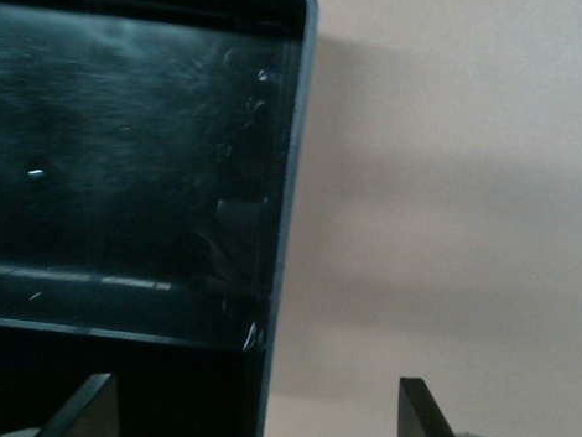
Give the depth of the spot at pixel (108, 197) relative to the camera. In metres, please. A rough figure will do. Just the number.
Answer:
0.31
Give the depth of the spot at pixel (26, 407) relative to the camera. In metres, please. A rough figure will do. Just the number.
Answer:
0.28
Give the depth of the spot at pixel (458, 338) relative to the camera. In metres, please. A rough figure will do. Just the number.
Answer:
0.34
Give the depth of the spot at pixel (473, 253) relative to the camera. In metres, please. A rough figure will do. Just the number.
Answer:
0.32
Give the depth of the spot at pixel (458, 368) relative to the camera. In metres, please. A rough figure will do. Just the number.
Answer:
0.35
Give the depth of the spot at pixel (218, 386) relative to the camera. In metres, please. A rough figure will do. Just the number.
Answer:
0.32
